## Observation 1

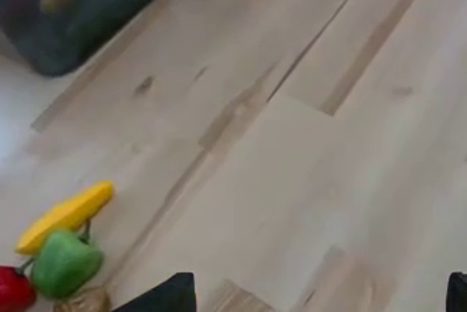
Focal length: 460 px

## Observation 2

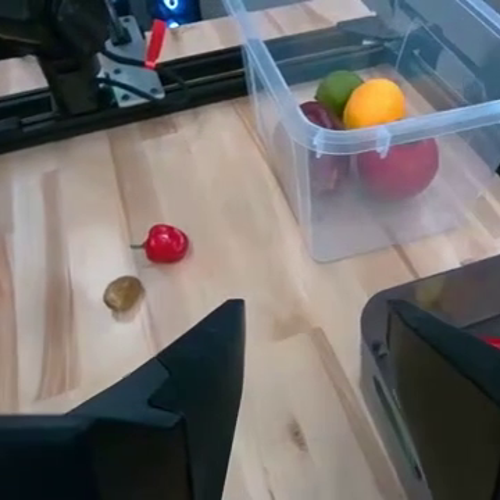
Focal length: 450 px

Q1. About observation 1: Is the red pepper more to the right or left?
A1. Left

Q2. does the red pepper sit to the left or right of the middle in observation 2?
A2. Left

